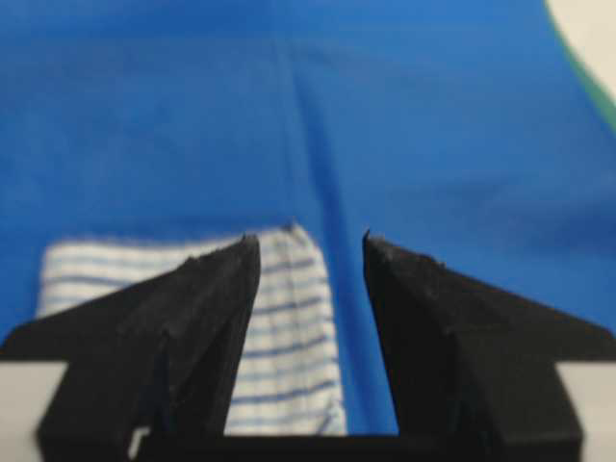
### How far from the camera would you say the surface at (550,177) is? Report lengths in centimeters. Digits only.
45.4

### Estimate the distance between the camera and the surface at (52,227). Report lengths in centimeters. Digits only.
41.9

### Of the two, the surface at (115,214) and the surface at (320,406), which is closest to the camera?
surface at (320,406)

### Which is closer to where the photo was taken from, the surface at (273,303) or the surface at (476,85)?
surface at (273,303)

### What's the spatial distance between the surface at (476,85) and the surface at (550,177)? Report lengths in centimeters. Digits only.
10.2

